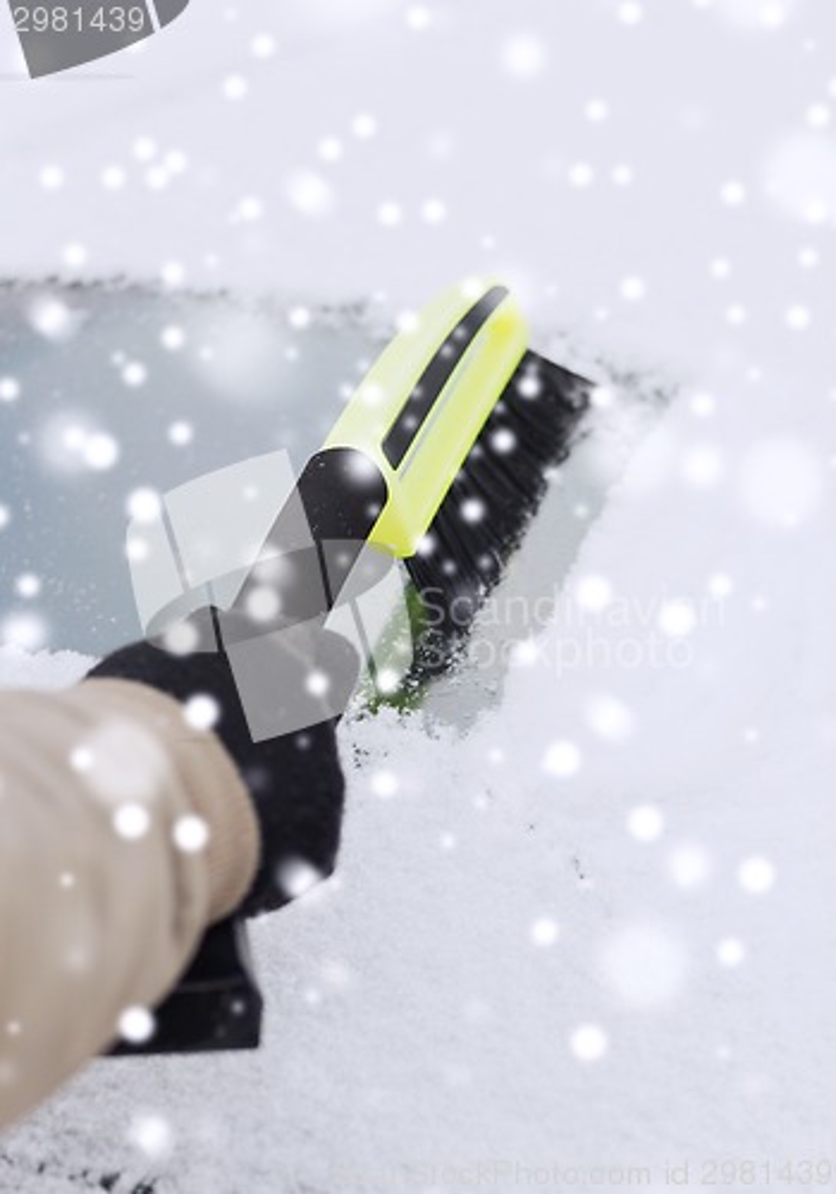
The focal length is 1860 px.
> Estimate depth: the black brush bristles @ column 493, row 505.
Looks like 109.4 cm.
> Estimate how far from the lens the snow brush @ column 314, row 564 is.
Depth: 92.7 cm.
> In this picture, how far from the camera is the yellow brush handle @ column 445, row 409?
Looks like 104.4 cm.
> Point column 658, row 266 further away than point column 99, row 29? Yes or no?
no
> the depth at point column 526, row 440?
Depth: 112.1 cm.
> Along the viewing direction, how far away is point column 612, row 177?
The camera is 127.4 cm from point column 612, row 177.
